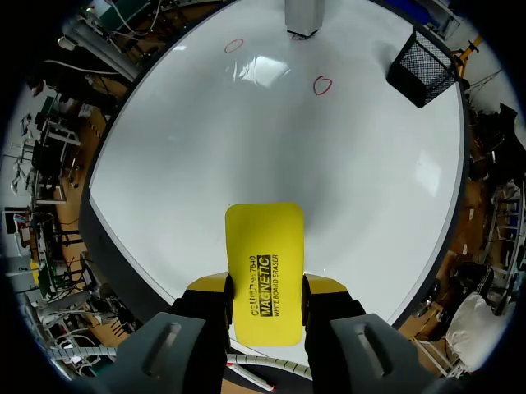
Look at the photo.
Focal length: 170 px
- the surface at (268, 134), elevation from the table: 0.0 cm
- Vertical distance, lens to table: 17.7 cm
